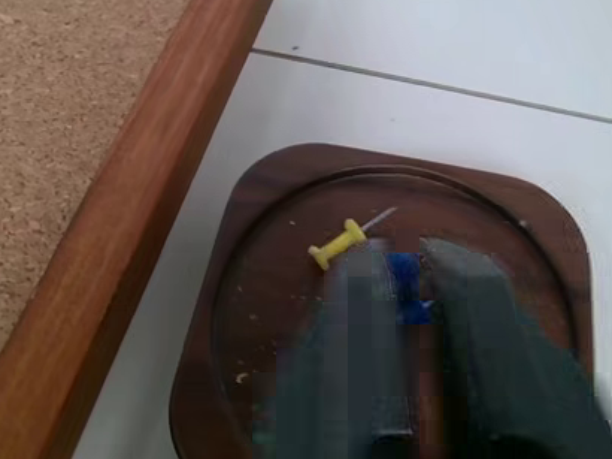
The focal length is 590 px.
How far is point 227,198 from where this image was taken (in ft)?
0.507

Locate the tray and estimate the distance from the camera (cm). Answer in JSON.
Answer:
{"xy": [535, 244], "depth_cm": 14.6}

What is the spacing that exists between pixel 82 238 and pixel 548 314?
11.0 cm

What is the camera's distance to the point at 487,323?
6.9 centimetres

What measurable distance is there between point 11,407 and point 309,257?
0.070 meters

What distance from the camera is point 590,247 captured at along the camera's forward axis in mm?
156

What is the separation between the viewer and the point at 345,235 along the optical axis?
144 mm

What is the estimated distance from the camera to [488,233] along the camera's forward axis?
0.147 meters

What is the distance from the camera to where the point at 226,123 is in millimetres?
167

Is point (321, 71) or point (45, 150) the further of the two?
point (321, 71)

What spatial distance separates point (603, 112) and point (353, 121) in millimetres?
81

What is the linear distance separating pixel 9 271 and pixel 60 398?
1.38 inches

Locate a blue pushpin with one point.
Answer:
[409,289]

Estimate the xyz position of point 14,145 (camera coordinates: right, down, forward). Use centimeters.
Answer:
(-7.6, -2.2, 15.3)

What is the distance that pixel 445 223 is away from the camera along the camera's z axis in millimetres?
149

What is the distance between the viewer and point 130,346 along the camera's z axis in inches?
5.22

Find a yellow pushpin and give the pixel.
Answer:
(339, 247)

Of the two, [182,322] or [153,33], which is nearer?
[182,322]

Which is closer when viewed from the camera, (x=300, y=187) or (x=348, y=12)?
(x=300, y=187)

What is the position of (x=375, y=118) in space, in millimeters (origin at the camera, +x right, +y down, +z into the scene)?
(21, -33, 175)
